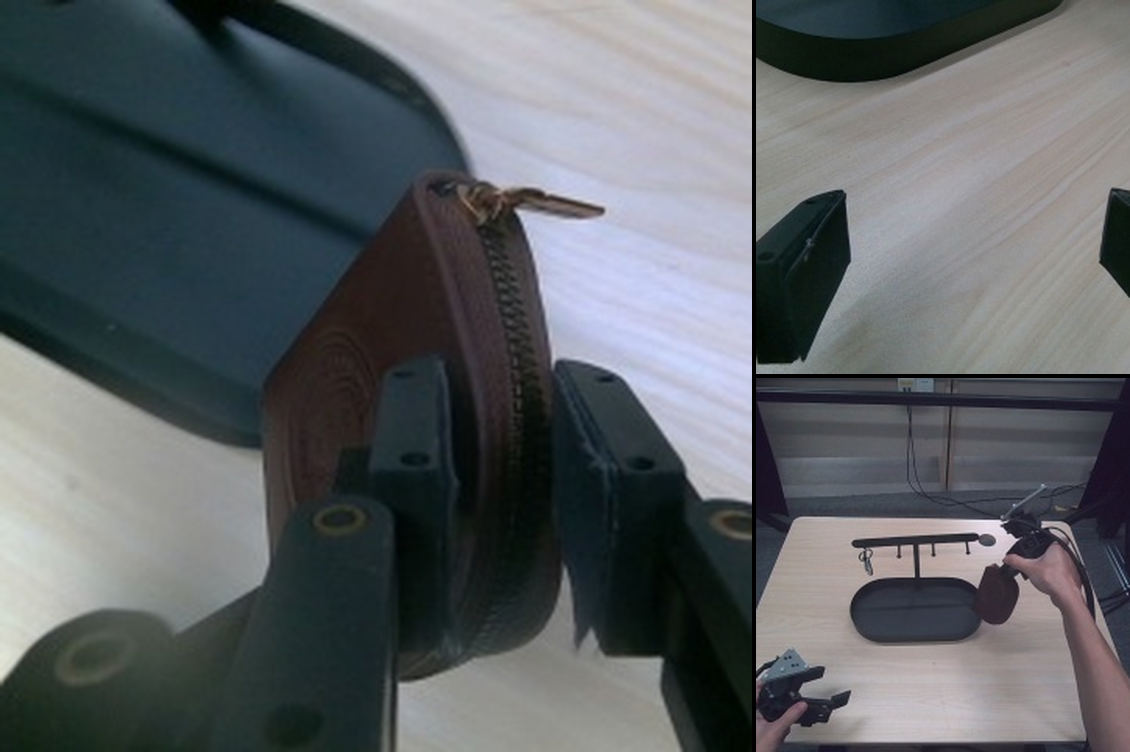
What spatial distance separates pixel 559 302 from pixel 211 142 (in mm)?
151

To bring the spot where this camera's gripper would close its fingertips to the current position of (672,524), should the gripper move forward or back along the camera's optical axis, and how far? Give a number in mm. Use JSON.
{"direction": "back", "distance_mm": 38}

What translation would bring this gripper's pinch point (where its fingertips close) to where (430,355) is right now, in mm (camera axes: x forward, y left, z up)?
(8, 9, 10)

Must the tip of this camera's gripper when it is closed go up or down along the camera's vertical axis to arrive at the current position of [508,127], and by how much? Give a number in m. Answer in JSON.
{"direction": "up", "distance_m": 0.101}

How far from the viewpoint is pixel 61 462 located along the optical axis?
11.43 inches

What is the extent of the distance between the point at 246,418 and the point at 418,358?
0.551 ft

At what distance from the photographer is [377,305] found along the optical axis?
151mm

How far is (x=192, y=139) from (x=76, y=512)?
0.158 metres

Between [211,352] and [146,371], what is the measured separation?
0.029 m

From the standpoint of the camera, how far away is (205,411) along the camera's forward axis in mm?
277

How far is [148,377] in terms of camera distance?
282 mm

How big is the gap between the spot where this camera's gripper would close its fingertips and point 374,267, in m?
0.055

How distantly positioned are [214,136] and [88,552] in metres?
0.176

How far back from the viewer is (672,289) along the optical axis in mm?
244

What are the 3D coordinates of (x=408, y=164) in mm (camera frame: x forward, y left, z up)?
(260, -13, 81)

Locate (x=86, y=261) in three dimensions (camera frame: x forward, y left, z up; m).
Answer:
(0.288, 0.117, 0.047)

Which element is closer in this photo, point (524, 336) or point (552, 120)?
point (524, 336)

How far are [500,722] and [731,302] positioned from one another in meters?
0.181

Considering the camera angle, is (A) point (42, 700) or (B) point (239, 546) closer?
(A) point (42, 700)

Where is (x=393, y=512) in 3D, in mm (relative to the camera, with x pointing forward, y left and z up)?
(77, -2, -15)

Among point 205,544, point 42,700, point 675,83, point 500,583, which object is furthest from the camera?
point 205,544

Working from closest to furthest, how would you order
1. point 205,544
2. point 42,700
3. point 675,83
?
point 42,700, point 675,83, point 205,544

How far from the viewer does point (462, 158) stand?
25.7 centimetres

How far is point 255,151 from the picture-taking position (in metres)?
0.273

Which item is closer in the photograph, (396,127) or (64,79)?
(396,127)

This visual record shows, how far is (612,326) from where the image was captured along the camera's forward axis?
9.77 inches

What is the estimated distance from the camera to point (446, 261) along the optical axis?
0.384ft
